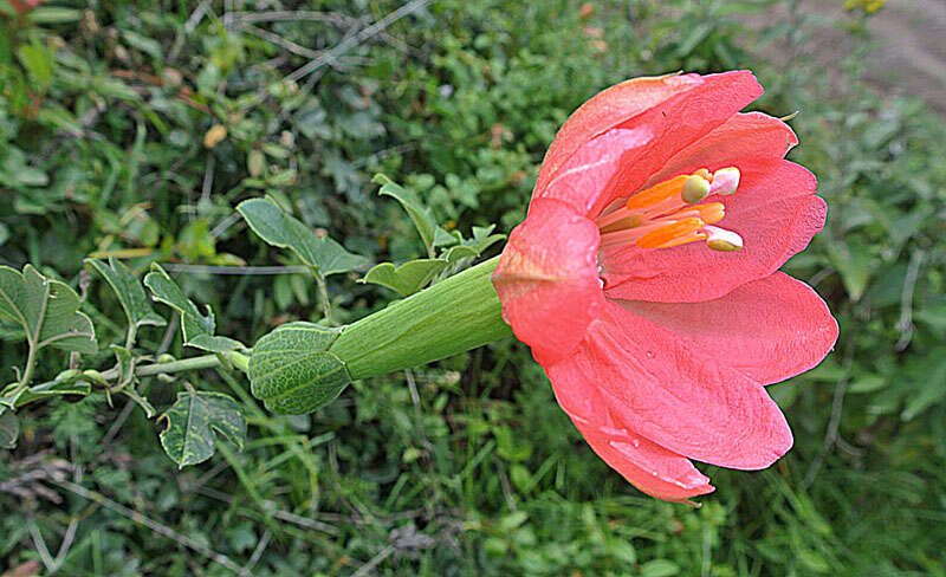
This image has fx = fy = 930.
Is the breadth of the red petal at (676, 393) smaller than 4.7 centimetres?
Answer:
Yes
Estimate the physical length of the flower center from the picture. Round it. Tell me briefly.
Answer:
Looks like 3 centimetres.
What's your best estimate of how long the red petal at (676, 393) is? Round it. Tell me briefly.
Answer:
around 5 centimetres
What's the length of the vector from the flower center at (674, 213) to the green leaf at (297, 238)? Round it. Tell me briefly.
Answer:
Roughly 9 centimetres in a straight line.
